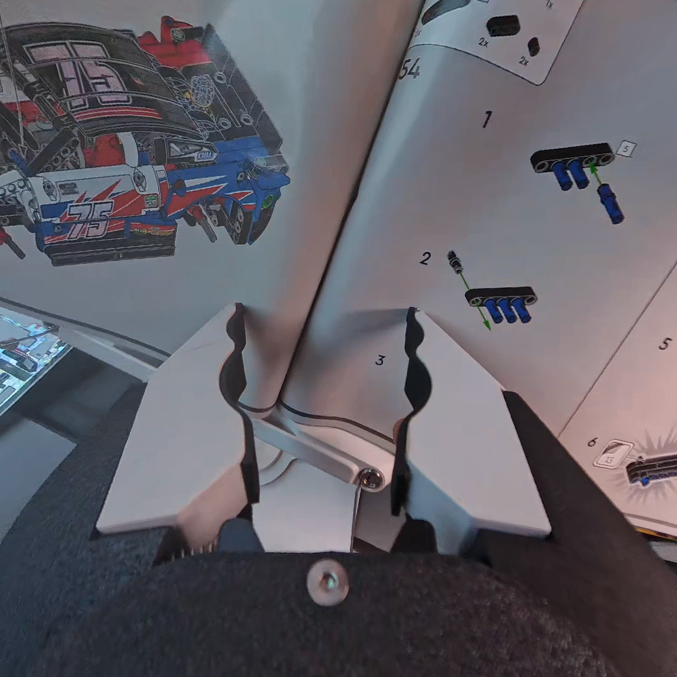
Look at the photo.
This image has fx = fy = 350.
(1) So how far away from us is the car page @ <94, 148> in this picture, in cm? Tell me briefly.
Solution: Looks like 13.2cm.
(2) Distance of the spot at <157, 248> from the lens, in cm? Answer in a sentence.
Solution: Its depth is about 14.4cm.
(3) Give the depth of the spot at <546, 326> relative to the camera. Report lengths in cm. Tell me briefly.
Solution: 13.6cm, roughly.
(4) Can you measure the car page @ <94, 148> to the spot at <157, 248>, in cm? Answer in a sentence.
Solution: I'd say 4.2cm.
